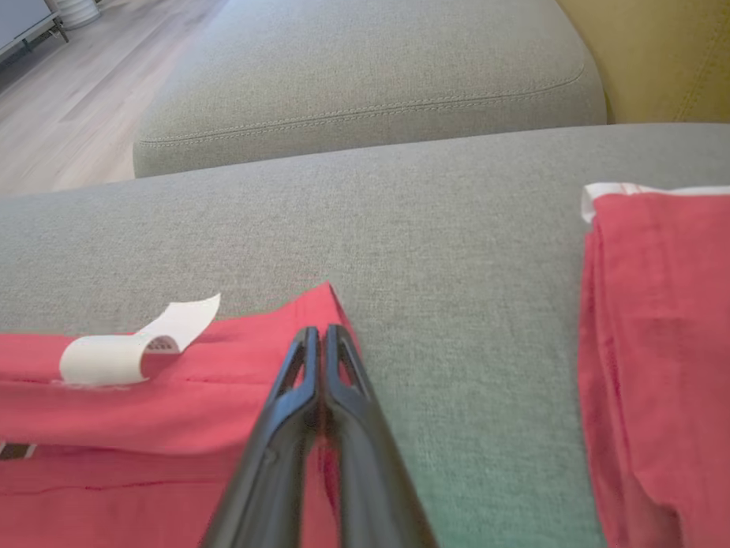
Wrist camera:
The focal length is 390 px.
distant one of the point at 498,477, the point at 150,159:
The point at 150,159
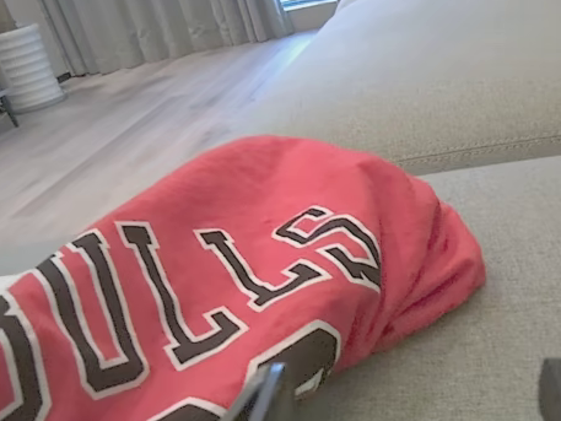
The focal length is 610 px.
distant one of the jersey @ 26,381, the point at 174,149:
The point at 174,149
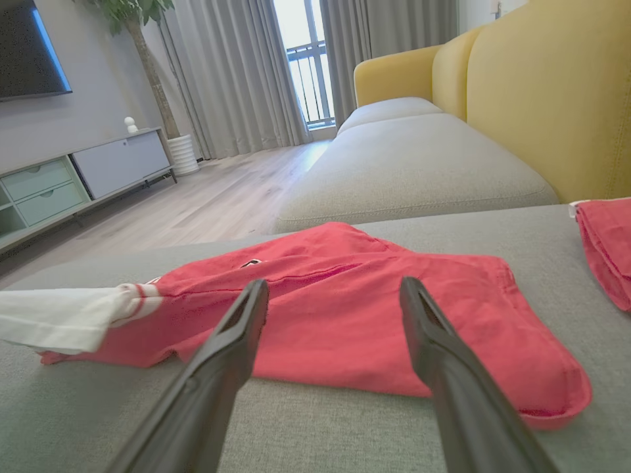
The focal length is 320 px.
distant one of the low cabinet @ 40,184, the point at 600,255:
The low cabinet @ 40,184
